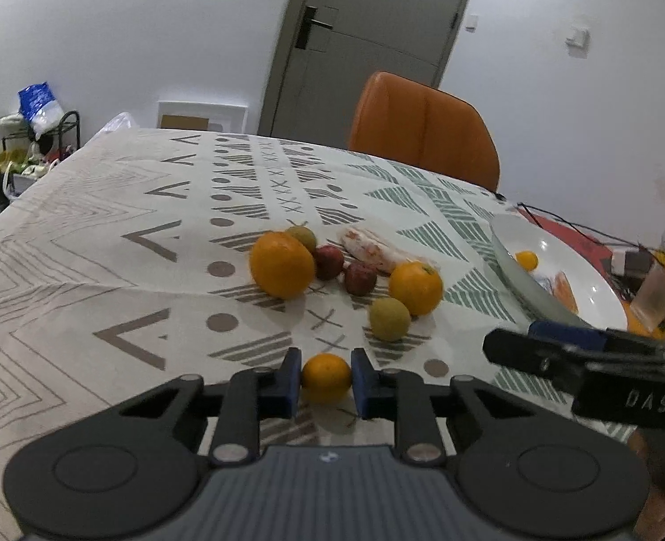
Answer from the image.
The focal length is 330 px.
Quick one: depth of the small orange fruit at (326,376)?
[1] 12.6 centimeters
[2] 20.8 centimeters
[1]
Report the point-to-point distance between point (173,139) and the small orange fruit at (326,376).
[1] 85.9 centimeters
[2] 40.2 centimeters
[2]
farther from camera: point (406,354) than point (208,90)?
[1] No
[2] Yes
[1]
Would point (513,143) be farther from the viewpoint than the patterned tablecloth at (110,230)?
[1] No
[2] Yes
[2]
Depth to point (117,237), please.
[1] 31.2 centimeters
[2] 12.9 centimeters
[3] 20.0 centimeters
[3]
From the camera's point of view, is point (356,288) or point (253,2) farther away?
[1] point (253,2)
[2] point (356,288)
[1]
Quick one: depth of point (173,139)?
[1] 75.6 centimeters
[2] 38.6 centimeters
[2]
